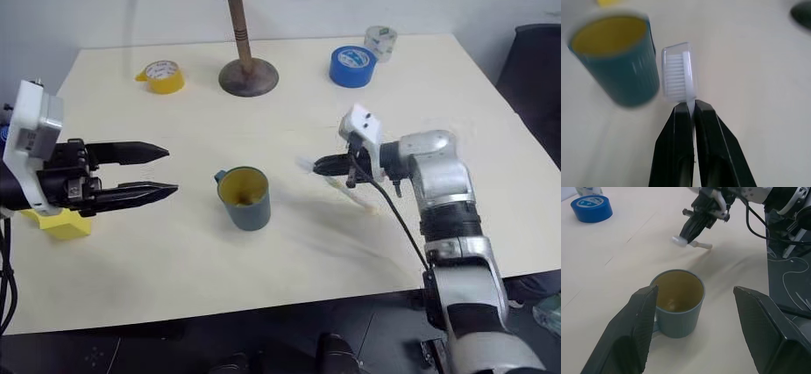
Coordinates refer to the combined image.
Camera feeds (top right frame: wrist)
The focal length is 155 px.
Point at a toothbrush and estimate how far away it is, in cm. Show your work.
Location: (678, 74)
Edges: (662, 83), (693, 79)
Size in pixels = sqrt((693 - 662)^2 + (83 - 79)^2) = 31 px
Real size: about 2.0 cm
Depth = focal length * real size / size in pixels = 155 * 2.0 / 31 = 10.0 cm
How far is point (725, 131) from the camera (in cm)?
6.7
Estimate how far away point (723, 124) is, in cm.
7.1
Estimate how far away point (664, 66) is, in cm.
10.4
